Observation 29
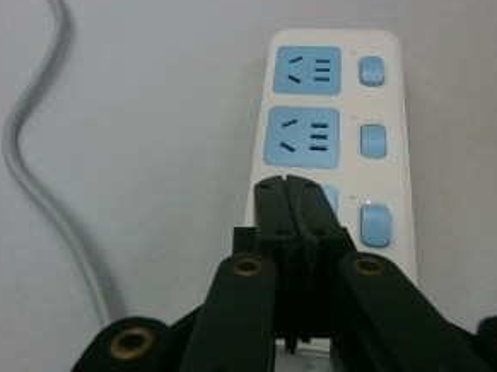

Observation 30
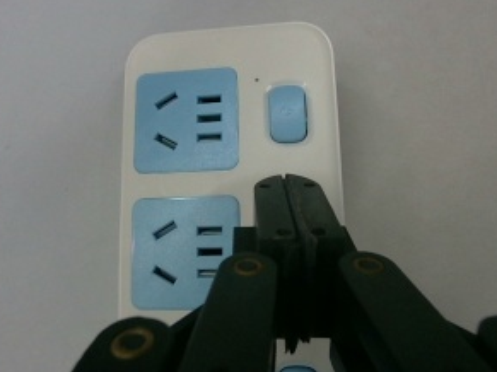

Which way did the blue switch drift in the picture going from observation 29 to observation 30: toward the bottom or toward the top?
toward the top
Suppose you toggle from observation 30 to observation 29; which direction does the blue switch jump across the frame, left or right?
right
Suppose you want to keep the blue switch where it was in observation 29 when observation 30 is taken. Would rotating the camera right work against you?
yes
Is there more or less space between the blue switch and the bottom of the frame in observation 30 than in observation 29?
more
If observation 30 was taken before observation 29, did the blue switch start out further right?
no
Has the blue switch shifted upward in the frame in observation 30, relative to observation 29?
yes
